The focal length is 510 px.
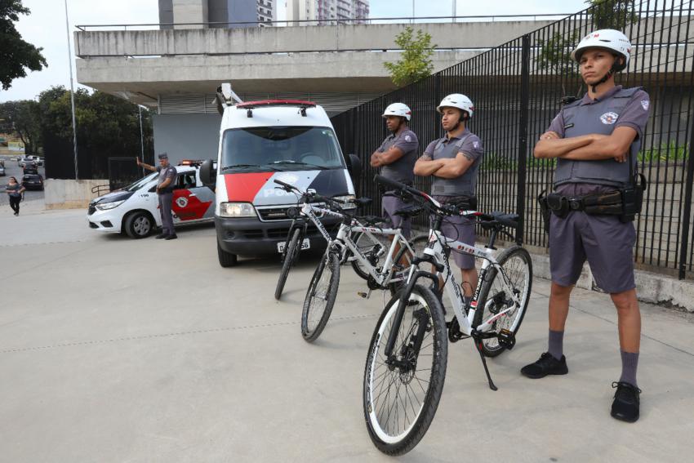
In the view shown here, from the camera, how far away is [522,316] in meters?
3.86

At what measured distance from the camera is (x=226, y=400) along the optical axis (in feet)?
10.4

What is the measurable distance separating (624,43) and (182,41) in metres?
23.0

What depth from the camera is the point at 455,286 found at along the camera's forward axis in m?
3.08

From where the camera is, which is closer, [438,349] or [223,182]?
[438,349]

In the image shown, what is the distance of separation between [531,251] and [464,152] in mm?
2840

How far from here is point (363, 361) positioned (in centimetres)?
376

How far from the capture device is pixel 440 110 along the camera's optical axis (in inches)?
162

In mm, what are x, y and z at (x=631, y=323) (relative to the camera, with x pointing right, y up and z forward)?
(1622, -526, 2889)

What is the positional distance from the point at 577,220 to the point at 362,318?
7.74 feet

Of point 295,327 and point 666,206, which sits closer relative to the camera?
point 295,327

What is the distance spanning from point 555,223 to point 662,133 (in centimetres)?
230

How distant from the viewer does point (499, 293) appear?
349 cm

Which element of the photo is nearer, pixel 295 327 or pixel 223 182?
pixel 295 327

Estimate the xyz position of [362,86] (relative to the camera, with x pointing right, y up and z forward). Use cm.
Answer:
(69, 661, 2303)

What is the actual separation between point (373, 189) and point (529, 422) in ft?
24.3

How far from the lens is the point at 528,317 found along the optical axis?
4648 millimetres

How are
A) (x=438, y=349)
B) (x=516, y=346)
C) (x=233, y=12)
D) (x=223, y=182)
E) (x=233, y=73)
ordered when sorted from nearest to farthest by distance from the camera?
(x=438, y=349), (x=516, y=346), (x=223, y=182), (x=233, y=73), (x=233, y=12)

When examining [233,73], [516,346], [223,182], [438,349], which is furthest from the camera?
[233,73]

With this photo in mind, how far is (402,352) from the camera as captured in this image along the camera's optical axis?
2.55 m

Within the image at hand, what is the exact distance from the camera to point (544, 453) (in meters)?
2.52

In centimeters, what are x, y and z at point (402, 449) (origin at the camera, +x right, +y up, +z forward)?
(26, -102, 237)

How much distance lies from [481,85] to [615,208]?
4471 millimetres
